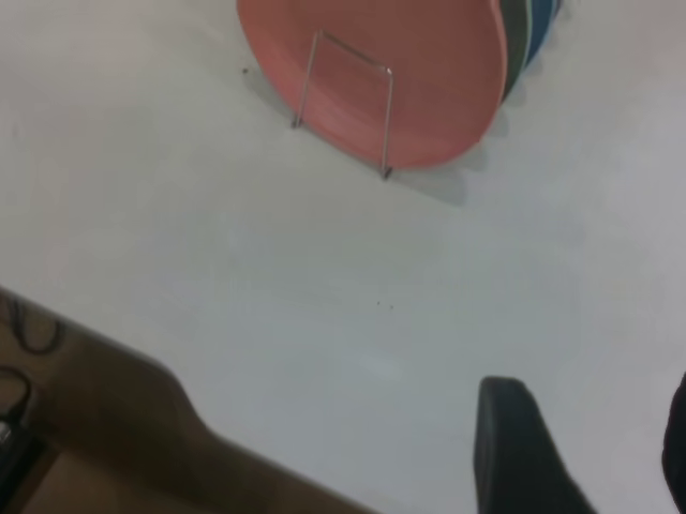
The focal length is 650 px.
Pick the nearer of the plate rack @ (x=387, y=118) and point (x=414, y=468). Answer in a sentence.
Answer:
Comparing the plate rack @ (x=387, y=118) and point (x=414, y=468), the smaller distance from the camera belongs to point (x=414, y=468).
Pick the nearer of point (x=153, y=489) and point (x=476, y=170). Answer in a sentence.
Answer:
Comparing point (x=153, y=489) and point (x=476, y=170), the smaller distance from the camera belongs to point (x=476, y=170).
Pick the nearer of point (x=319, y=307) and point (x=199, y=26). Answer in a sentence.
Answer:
Comparing point (x=319, y=307) and point (x=199, y=26), the smaller distance from the camera belongs to point (x=319, y=307).
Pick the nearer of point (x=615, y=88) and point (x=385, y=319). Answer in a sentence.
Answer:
Comparing point (x=615, y=88) and point (x=385, y=319), the smaller distance from the camera belongs to point (x=385, y=319).
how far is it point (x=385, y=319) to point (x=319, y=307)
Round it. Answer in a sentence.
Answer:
Taking depth into account, point (x=385, y=319) and point (x=319, y=307) are 5 centimeters apart.
